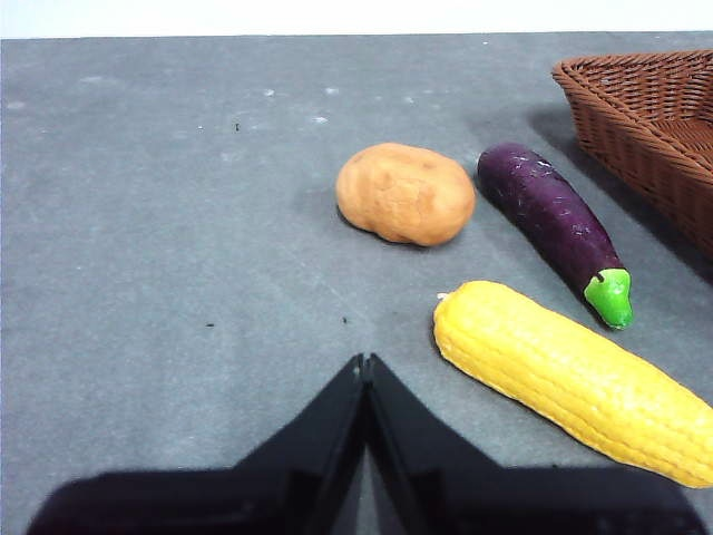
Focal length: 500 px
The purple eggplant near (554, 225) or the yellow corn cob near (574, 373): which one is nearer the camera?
the yellow corn cob
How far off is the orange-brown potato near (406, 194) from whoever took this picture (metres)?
about 0.300 metres
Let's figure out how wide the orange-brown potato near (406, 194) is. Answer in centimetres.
about 6.0 centimetres
